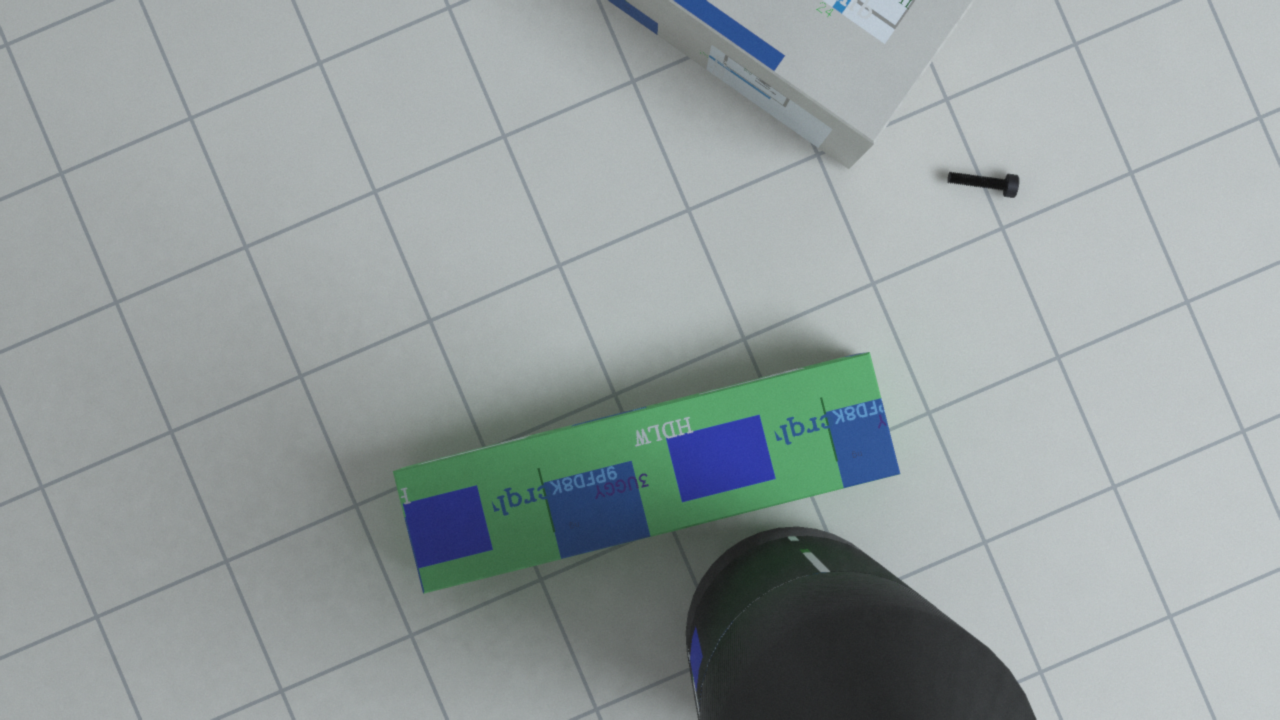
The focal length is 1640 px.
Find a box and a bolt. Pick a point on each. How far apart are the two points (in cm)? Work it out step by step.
Box: pixel (646, 472), depth ≈ 62.5 cm
Bolt: pixel (987, 182), depth ≈ 65.7 cm
Difference across the image ≈ 17.8 cm
Depth difference = 65.7 − 62.5 = 3.2 cm
Distance = √(difference across the image² + depth difference²) = √(17.8² + 3.2²) = 18.1 cm
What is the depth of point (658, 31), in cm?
65.5
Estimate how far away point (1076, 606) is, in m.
0.662
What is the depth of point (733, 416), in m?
0.625
